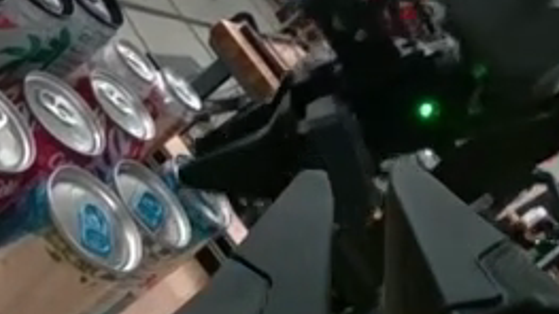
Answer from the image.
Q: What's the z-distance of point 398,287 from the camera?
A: 92mm
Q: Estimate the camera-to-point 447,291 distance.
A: 73mm
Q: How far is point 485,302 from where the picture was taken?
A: 68mm
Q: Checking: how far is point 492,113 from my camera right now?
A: 361mm
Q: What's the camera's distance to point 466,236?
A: 81mm
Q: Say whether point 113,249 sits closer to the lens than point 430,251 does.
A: no
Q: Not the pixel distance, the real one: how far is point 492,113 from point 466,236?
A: 296mm
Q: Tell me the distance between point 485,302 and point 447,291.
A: 5mm
